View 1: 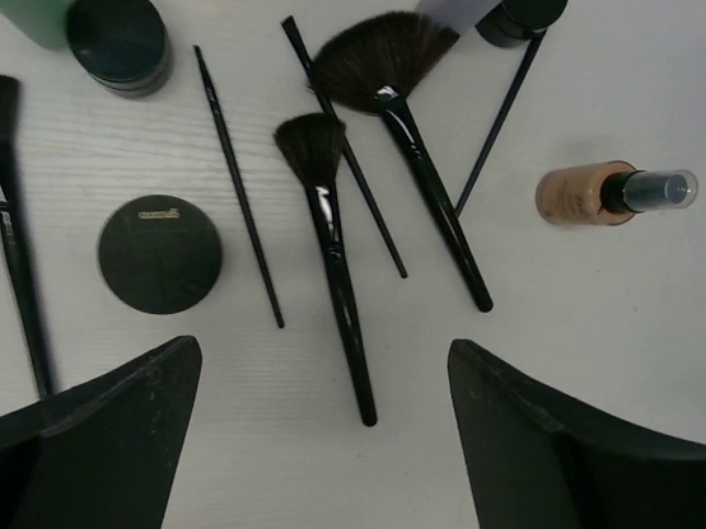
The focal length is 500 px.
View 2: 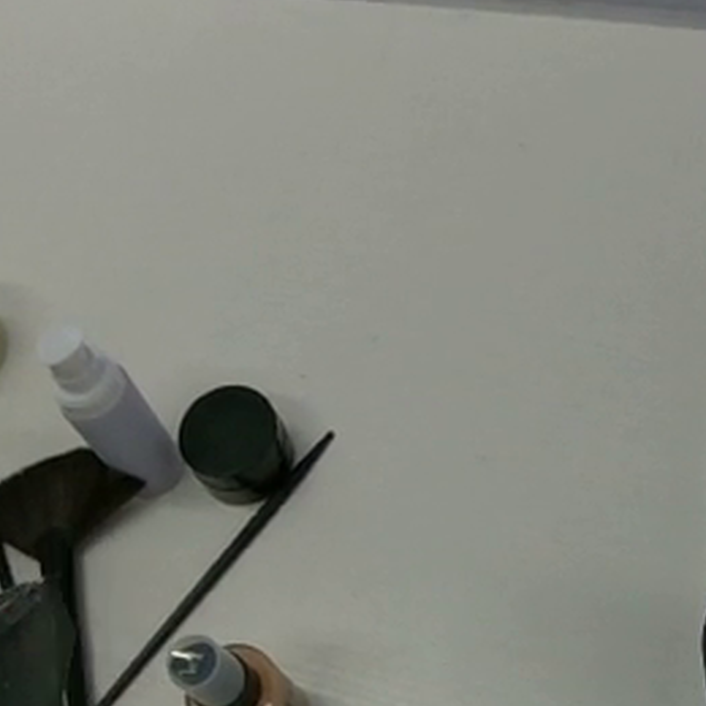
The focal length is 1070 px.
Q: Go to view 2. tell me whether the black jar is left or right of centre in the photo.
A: left
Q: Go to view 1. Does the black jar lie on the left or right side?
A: left
